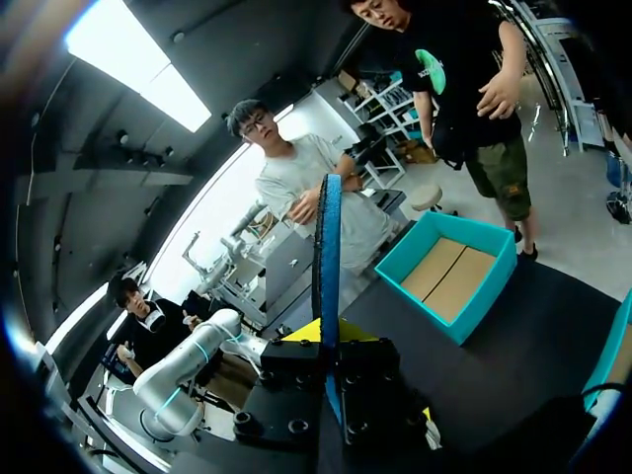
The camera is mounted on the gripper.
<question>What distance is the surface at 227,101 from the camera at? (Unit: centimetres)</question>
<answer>The surface at 227,101 sits about 306.9 cm away.</answer>
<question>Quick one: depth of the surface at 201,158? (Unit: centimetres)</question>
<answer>It's about 373.1 cm away.</answer>
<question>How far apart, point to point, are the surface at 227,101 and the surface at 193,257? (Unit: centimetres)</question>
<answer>approx 359.3 cm</answer>
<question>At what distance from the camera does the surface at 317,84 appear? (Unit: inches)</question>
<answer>I'd estimate 152.5 in.</answer>
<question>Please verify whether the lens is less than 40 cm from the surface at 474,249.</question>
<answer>No.</answer>
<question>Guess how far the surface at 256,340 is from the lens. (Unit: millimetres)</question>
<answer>The depth is 636 mm.</answer>
